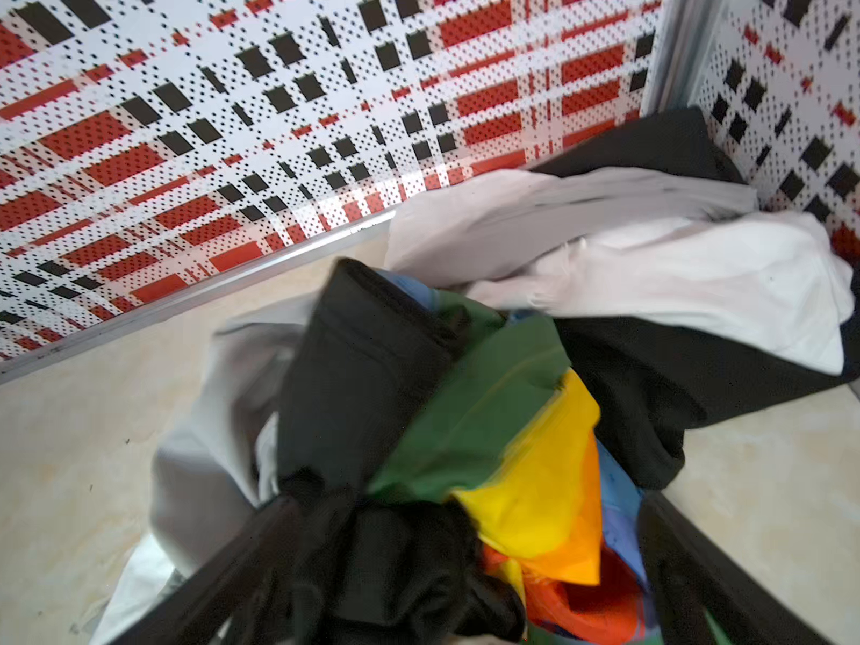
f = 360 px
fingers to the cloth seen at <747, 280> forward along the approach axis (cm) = 17
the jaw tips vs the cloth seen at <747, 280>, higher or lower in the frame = lower
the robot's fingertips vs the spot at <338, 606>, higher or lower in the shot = higher
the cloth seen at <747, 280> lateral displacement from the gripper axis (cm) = right 19
